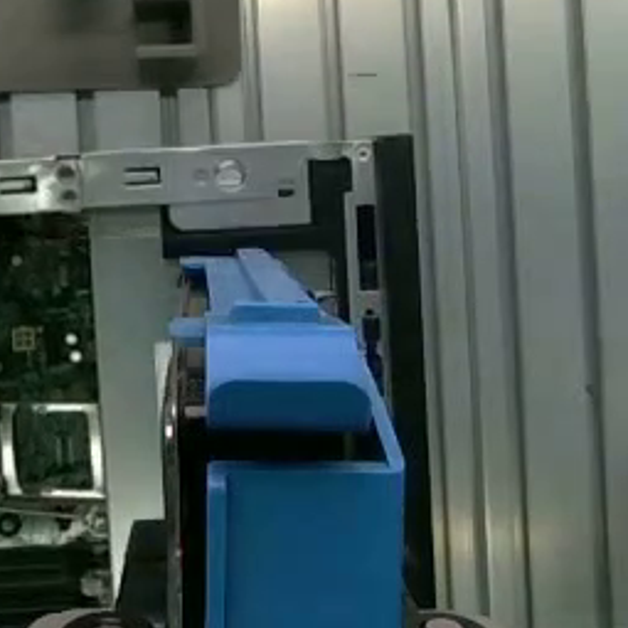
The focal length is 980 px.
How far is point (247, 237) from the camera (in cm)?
30.0
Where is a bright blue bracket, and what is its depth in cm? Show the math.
Location: (301, 535)
Edge pixels: (209, 491), (402, 474)
Size in pixels = √((402 - 209)² + (491 - 474)²) = 194 px
Physical size ≈ 2.1 cm
Depth = focal length · physical size / size in pixels = 980 · 2.1 / 194 = 10.6 cm
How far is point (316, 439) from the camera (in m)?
0.109
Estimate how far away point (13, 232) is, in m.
0.363
